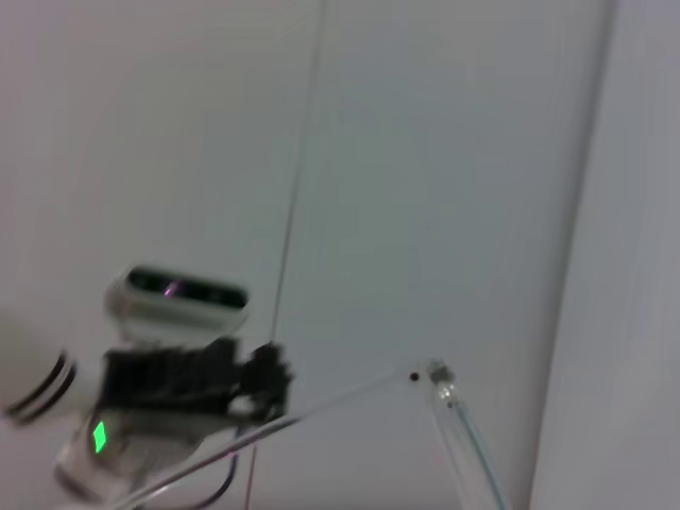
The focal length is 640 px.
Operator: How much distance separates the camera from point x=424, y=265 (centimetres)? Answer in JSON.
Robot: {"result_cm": 77.6}
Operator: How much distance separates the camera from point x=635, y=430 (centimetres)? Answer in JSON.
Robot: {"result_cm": 62.0}
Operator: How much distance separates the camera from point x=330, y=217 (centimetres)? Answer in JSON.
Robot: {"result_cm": 74.5}
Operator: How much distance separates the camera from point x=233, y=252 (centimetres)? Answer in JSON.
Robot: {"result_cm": 72.9}
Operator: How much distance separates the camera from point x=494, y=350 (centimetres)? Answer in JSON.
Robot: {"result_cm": 81.1}
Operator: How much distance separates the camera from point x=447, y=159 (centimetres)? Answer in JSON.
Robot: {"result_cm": 76.3}
